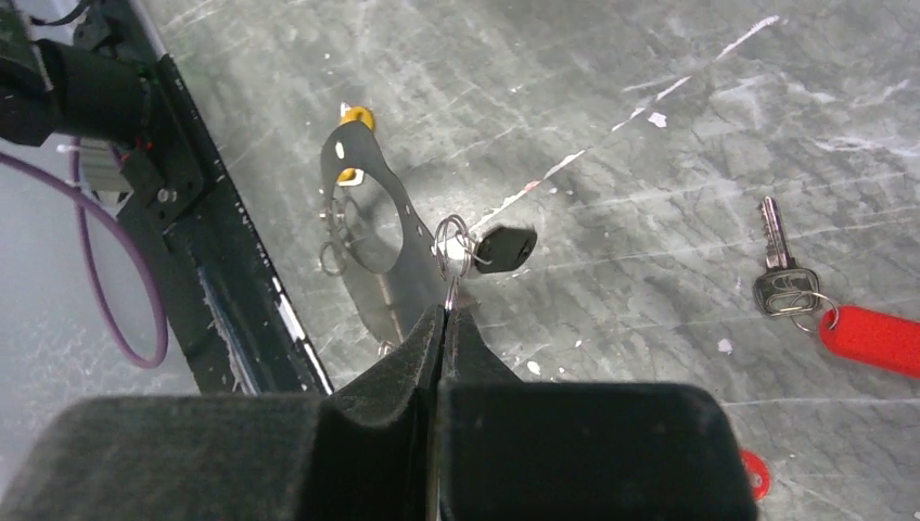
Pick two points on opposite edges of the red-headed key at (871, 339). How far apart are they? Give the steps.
Physical span ≈ 2.1 cm
Edges: (866, 362), (879, 313)
Span in the image = √((879 - 866)² + (362 - 313)²) = 51 px
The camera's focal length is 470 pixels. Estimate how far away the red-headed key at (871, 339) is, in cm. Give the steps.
Distance from the camera = focal length × physical span / span in the image = 470 × 2.1 / 51 = 19.4 cm
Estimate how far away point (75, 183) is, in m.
0.416
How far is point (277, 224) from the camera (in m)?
0.330
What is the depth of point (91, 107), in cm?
32.4
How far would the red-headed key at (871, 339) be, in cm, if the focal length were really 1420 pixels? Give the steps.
Distance from the camera = focal length × physical span / span in the image = 1420 × 2.1 / 51 = 58.5 cm
